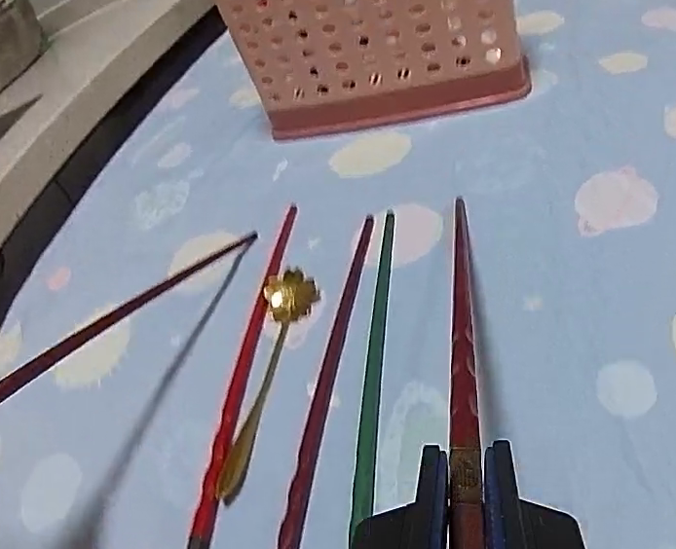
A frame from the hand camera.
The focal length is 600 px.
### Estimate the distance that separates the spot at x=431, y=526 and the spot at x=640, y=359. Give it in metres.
Approximately 0.156 m

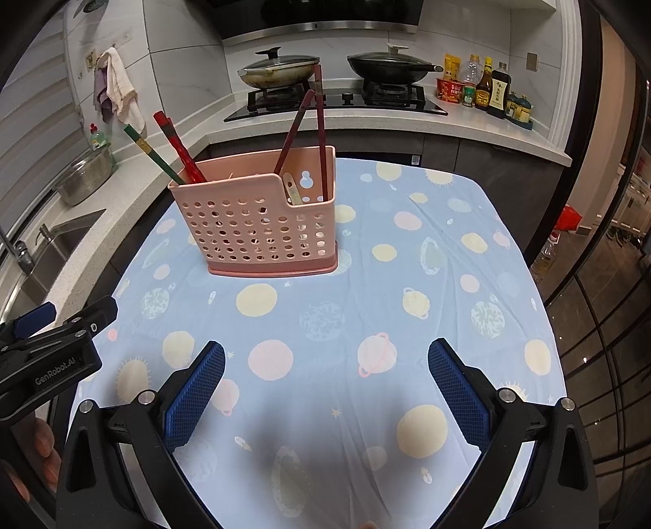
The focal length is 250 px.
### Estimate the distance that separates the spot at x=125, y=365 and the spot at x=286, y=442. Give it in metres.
Approximately 0.238 m

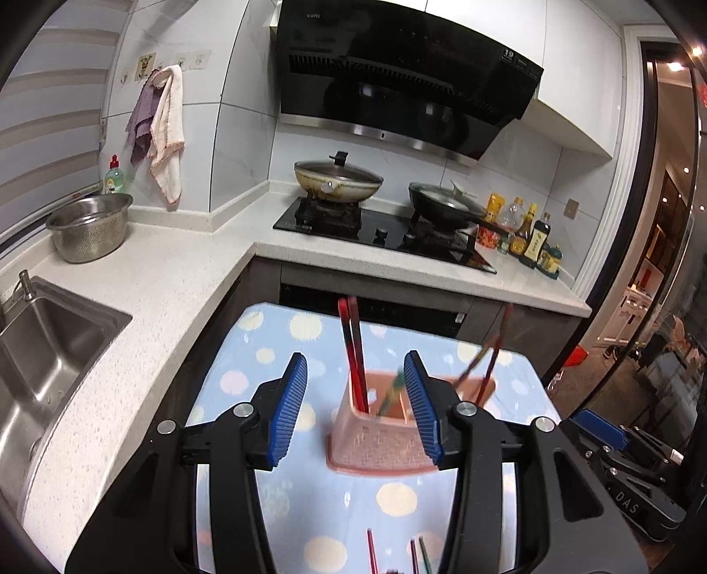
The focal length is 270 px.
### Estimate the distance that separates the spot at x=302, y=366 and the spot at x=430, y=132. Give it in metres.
Approximately 1.128 m

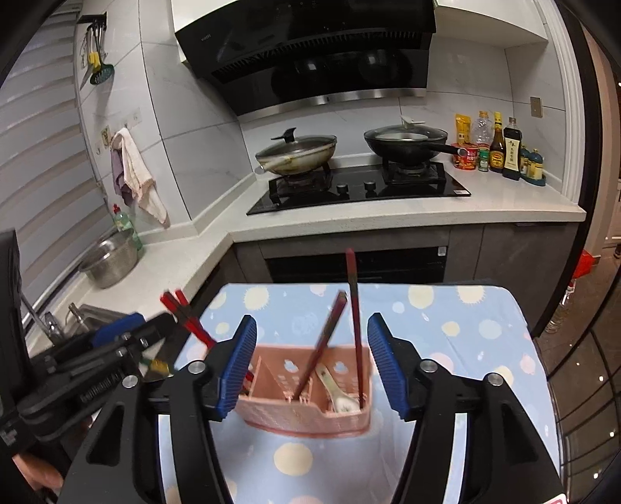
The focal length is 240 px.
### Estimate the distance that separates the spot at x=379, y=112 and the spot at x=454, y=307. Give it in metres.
Approximately 0.941 m

